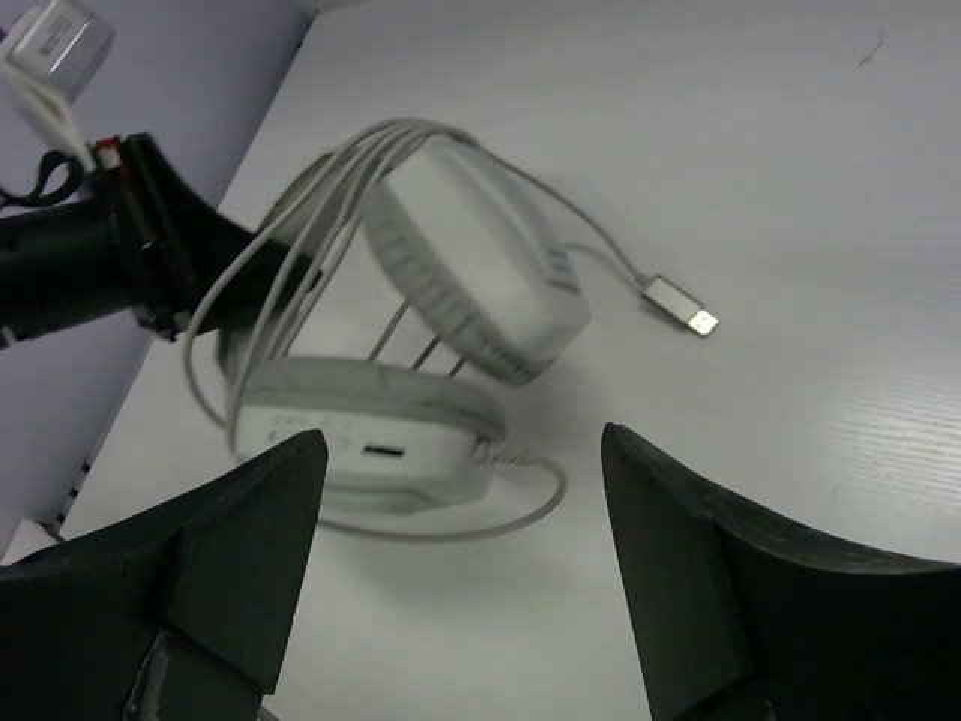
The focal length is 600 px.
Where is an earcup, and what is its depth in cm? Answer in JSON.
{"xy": [338, 383], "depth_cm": 21.6}
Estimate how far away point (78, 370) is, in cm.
67.4
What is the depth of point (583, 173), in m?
0.437
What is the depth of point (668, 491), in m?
0.099
